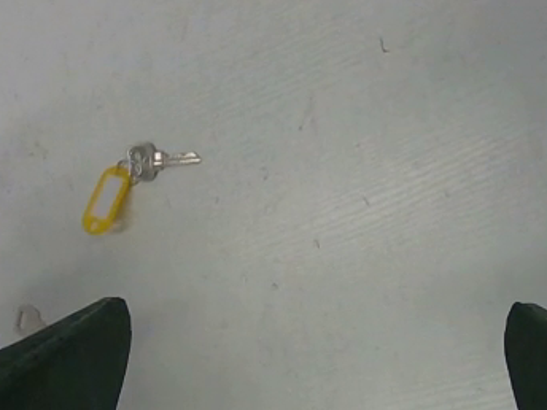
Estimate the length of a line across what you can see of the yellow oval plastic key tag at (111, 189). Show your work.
Physical span ≈ 5.0 cm
Edges: (92, 234), (122, 164)
Apparent span = sqrt((122 - 92)^2 + (234 - 164)^2) = 76 px
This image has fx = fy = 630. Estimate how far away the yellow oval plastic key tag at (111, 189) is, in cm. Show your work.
Depth = focal length * physical span / apparent span = 630 * 5.0 / 76 = 41.4 cm
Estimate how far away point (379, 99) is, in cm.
34.6
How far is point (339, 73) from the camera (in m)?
0.354
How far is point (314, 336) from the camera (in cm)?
37.0
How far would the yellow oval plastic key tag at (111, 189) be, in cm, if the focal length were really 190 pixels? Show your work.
Depth = focal length * physical span / apparent span = 190 * 5.0 / 76 = 12.5 cm
